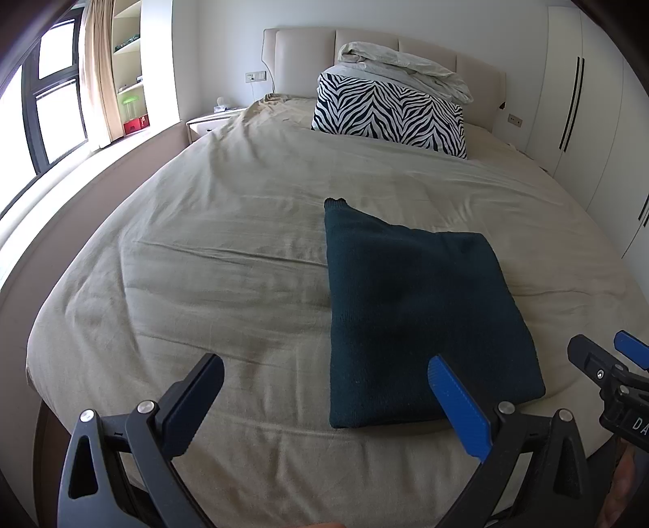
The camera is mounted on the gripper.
1. Which lies at the greater depth: the surface at (439, 161) or the surface at (224, 111)?
the surface at (224, 111)
2. What distance is there between the surface at (168, 173) and the surface at (224, 111) in cm?
158 cm
3. Depth to the surface at (168, 173), please. Measure in cm.
51 cm
4. What's the distance between the surface at (439, 161) and the surface at (500, 112) in cm?
191 cm
5. What is the distance between the camera and the surface at (157, 164) in cm?
129 cm
6. Find the depth of the surface at (500, 112). Measure in cm.
146 cm
7. Work out which of the surface at (352, 211) and the surface at (433, 283) is closer to the camera.
the surface at (433, 283)
